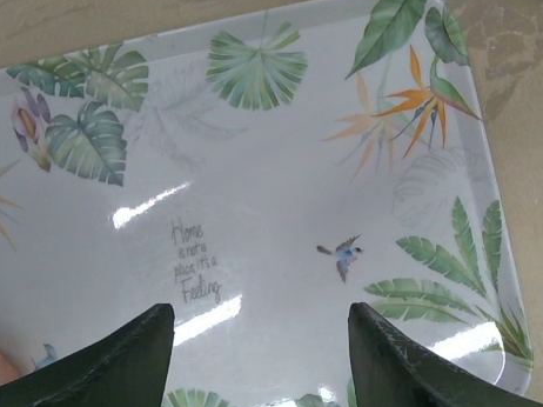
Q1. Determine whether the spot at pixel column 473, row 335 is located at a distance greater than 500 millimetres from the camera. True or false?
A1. false

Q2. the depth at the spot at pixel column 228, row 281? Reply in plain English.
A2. It's roughly 318 millimetres from the lens.

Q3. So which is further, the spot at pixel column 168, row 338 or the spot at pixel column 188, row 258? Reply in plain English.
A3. I'd go with the spot at pixel column 188, row 258.

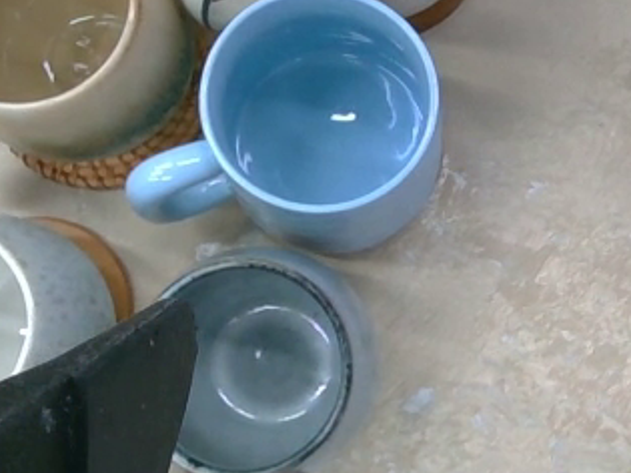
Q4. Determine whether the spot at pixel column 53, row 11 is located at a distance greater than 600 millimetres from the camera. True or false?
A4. false

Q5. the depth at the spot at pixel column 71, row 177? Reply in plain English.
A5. It's roughly 395 millimetres from the lens.

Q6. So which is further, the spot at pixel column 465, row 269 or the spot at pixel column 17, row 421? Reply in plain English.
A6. I'd go with the spot at pixel column 465, row 269.

